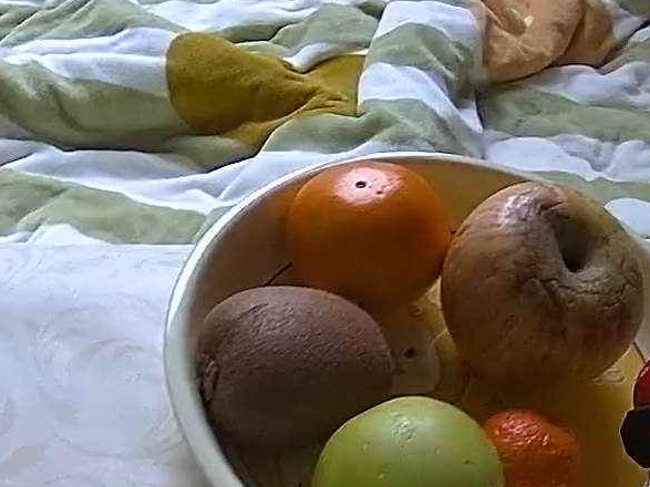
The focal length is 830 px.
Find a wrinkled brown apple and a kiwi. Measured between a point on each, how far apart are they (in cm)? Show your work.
Wrinkled brown apple: at (542, 282), depth ≈ 23.8 cm
Kiwi: at (295, 365), depth ≈ 24.1 cm
Offset across the image ≈ 8.0 cm
Depth offset = 24.1 − 23.8 = 0.3 cm
Distance = √(offset across the image² + depth offset²) = √(8.0² + 0.3²) = 8.0 cm
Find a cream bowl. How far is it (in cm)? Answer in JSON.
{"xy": [187, 319], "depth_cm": 26.3}
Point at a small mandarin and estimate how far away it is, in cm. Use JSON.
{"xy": [533, 457], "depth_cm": 22.6}
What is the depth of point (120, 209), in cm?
61.5
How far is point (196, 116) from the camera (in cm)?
67.1
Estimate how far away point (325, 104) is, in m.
0.64
